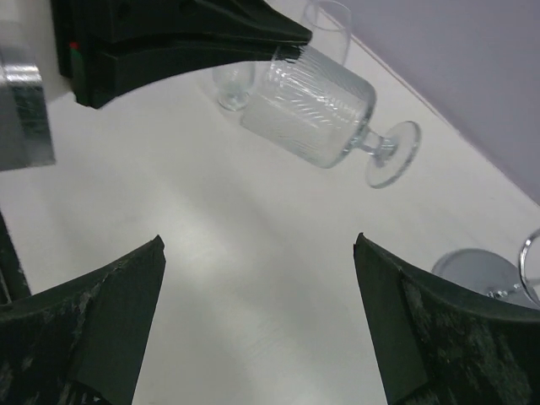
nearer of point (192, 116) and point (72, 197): point (72, 197)
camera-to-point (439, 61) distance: 590 mm
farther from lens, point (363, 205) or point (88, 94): point (363, 205)
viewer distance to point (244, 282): 434 mm
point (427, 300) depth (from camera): 81 mm
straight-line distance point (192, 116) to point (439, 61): 449 mm
